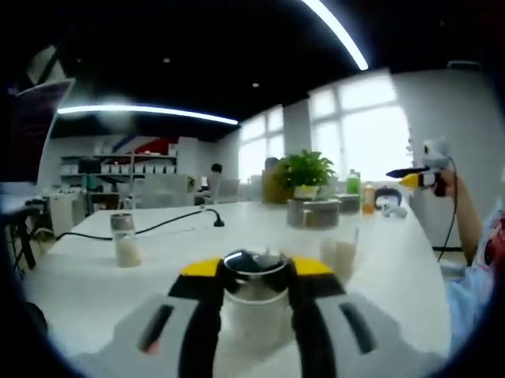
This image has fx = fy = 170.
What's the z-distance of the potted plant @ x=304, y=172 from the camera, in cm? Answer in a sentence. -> From the lens, the potted plant @ x=304, y=172 is about 95.8 cm away.
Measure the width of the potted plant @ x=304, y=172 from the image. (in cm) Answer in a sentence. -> The breadth of the potted plant @ x=304, y=172 is about 28.6 cm.
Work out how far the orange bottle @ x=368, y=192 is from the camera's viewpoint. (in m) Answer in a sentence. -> The distance from the camera to the orange bottle @ x=368, y=192 is 0.642 m.
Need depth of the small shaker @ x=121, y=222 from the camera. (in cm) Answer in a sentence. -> The distance from the camera to the small shaker @ x=121, y=222 is 19.5 cm.
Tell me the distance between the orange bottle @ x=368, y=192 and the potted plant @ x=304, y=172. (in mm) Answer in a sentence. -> The distance from the orange bottle @ x=368, y=192 to the potted plant @ x=304, y=172 is 412 mm.
